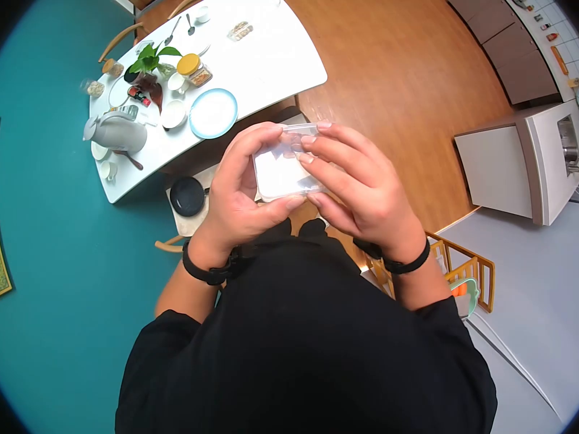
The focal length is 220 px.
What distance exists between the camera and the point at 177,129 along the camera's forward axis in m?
0.776

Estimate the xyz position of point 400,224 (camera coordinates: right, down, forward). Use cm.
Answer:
(12.1, 0.8, 22.2)

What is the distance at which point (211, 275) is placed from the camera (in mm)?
286

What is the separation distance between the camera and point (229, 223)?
0.756 ft

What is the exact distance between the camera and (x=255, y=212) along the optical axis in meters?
0.217

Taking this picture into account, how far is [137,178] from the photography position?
83.0 centimetres

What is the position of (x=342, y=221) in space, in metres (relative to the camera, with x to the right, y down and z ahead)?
(0.053, 0.004, 0.216)

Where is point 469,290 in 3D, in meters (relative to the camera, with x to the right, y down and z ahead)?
(0.698, 0.283, 0.616)

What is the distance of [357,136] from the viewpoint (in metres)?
0.197

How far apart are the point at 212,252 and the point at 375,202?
0.195 metres

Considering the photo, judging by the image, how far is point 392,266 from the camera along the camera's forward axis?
0.285 m

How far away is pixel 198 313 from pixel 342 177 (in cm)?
30.2

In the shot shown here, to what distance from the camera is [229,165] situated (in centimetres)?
19.8

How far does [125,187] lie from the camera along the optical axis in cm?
83.8
